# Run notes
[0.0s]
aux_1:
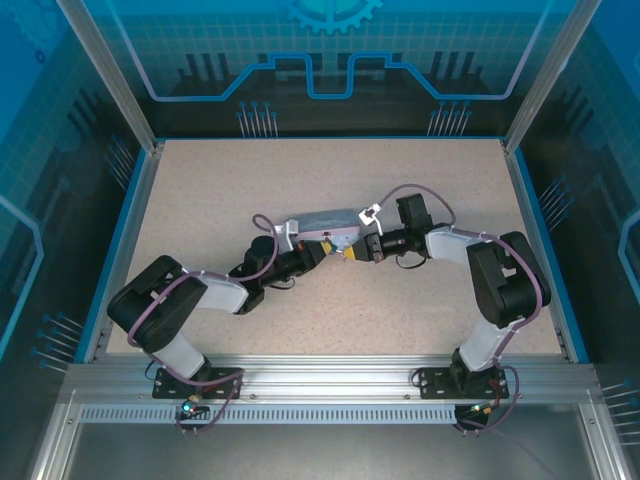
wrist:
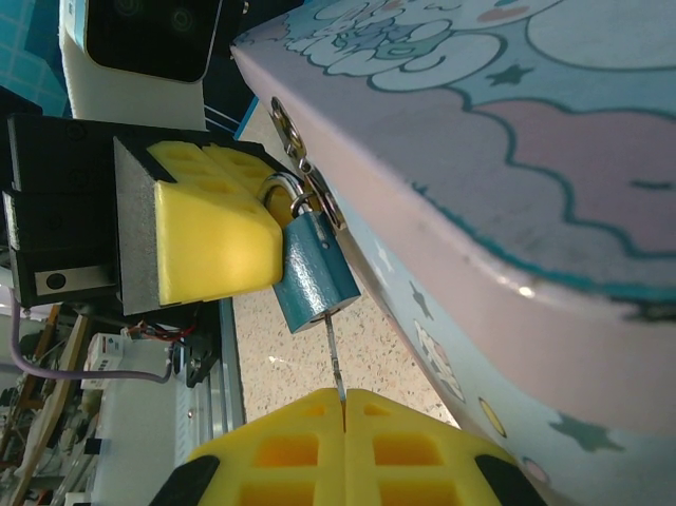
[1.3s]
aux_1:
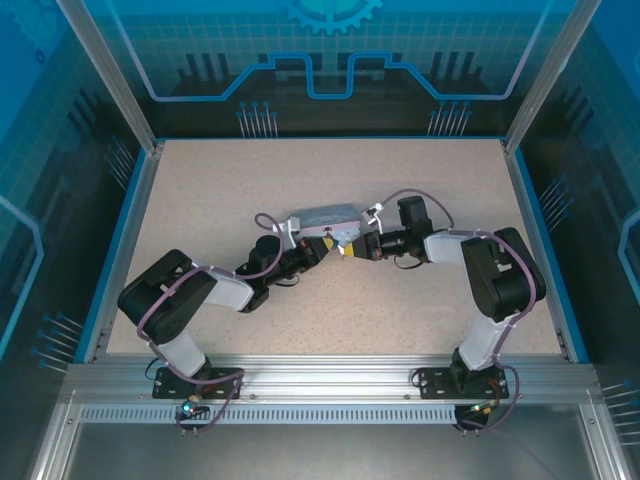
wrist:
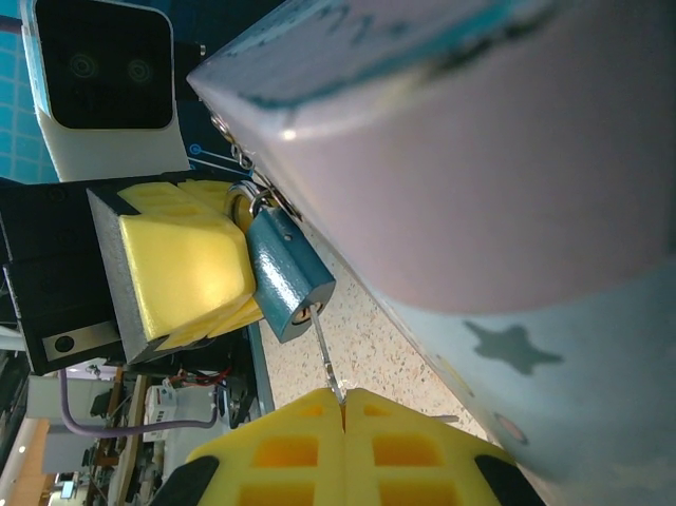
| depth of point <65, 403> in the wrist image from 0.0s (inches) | 65.9 |
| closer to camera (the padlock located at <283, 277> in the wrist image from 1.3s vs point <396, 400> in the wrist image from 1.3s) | padlock located at <283, 277> in the wrist image from 1.3s |
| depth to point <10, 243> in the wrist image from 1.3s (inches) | 5.3 |
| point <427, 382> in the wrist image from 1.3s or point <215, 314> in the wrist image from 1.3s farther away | point <427, 382> in the wrist image from 1.3s |
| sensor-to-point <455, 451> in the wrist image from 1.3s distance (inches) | 2.5 |
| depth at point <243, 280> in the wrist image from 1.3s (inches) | 4.1 |
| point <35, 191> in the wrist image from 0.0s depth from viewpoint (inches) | 5.2 |
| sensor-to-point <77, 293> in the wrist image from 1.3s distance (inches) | 5.9 |
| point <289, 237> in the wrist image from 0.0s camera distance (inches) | 4.3 |
